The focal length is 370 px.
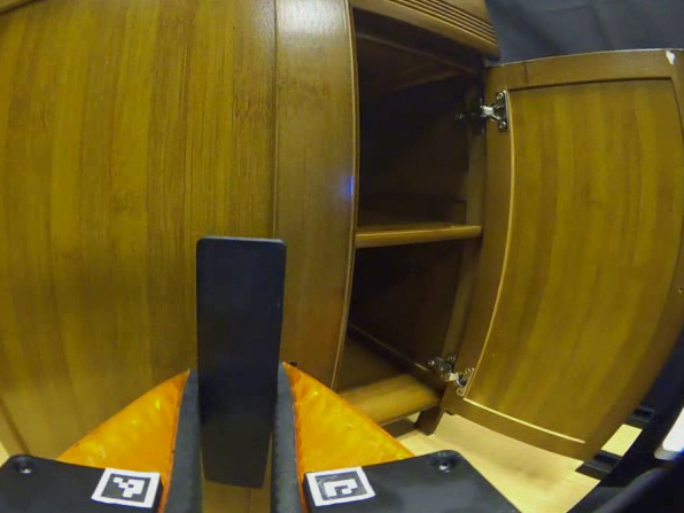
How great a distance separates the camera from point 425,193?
0.508 metres

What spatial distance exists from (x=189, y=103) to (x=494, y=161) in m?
0.361

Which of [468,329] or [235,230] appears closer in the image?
[235,230]

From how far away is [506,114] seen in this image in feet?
1.209

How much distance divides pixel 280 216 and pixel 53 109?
0.468 ft

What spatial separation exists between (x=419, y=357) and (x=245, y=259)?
1.633 feet

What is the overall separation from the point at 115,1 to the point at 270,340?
0.209 meters

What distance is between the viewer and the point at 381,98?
0.562 m

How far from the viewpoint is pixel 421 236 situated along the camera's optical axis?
1.204ft

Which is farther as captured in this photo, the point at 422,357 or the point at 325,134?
the point at 422,357

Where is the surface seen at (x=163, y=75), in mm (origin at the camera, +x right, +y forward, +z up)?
(-82, 141, 100)

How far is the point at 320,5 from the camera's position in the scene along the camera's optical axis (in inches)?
5.33

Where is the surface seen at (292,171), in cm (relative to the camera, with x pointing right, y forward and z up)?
(-2.1, 15.5, 4.2)

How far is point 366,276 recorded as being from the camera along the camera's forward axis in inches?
26.32

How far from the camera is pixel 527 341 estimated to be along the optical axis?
397mm

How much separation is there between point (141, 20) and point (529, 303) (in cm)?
46.1

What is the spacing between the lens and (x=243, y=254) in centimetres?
11.7

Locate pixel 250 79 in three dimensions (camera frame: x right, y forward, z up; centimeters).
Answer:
(-3.8, 14.8, 9.3)

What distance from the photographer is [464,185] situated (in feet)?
1.463

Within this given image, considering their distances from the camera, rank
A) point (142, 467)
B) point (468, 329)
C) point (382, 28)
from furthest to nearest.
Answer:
point (468, 329) > point (382, 28) > point (142, 467)

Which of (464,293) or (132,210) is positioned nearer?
(132,210)

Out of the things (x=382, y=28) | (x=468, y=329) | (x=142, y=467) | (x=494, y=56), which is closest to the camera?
(x=142, y=467)

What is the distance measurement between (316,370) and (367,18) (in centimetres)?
32.4
